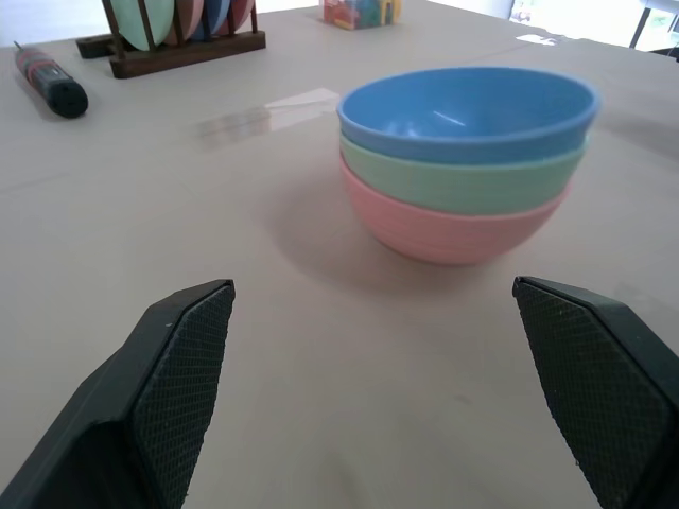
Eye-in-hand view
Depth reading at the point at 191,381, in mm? 74 millimetres
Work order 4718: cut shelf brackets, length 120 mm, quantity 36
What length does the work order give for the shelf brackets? The work order gives a length of 120 mm.
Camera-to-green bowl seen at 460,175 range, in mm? 184 millimetres
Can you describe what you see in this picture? Blue, green and pink bowls are stacked on a pale tabletop in front of my open gripper, with a dark rack of colored plates, a dark handheld tool and a colorful item farther back.
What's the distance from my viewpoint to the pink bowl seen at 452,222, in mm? 199 millimetres
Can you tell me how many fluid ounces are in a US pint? There are 16 US fluid ounces in a US pint.
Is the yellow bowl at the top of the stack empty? The bowl at the top of the stack is blue, not yellow, and it looks empty.
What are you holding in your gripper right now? Nothing, it's empty.
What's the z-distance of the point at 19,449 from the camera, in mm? 168 millimetres
